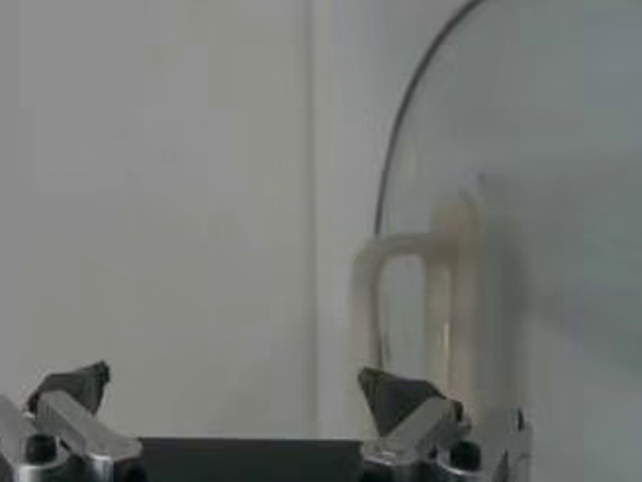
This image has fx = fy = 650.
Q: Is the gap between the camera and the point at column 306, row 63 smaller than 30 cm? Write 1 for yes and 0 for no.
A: 0
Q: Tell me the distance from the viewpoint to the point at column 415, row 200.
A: Depth: 35.9 cm.
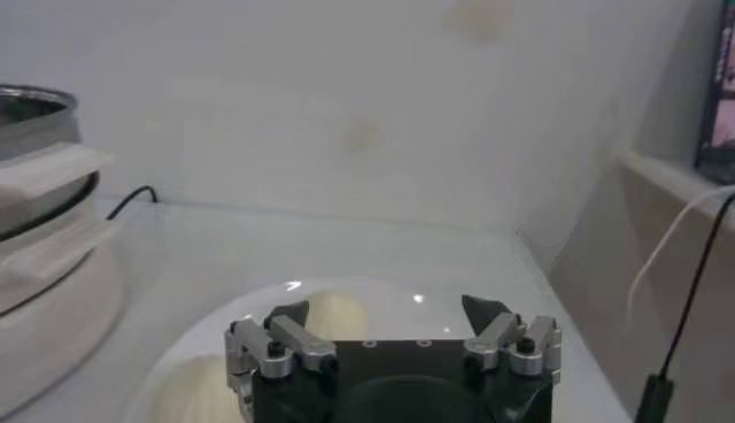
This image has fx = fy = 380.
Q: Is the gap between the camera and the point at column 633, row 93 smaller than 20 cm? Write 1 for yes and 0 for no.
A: 0
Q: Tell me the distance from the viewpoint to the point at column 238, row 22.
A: Depth: 51.5 cm.
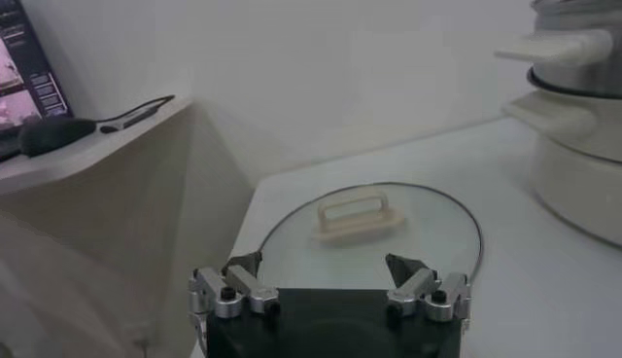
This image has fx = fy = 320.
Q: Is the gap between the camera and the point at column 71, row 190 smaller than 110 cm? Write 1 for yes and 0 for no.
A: 1
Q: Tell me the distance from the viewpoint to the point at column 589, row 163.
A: Depth: 28.7 cm.
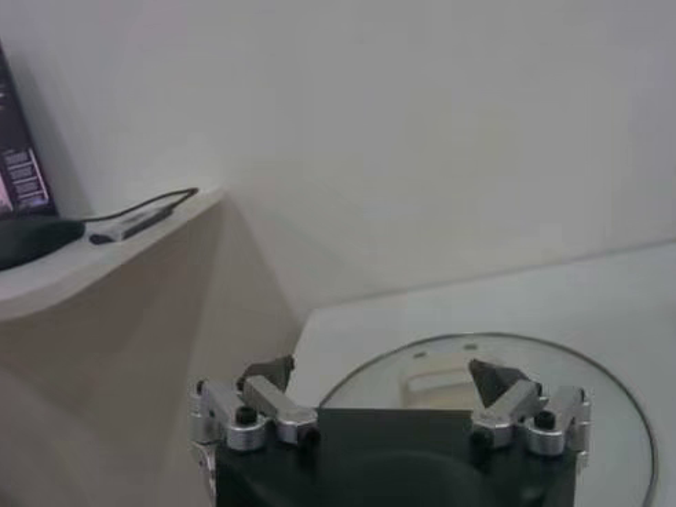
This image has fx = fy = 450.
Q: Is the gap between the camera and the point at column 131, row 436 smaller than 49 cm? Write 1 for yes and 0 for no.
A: 0
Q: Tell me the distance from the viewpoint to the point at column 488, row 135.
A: Depth: 56.2 cm.
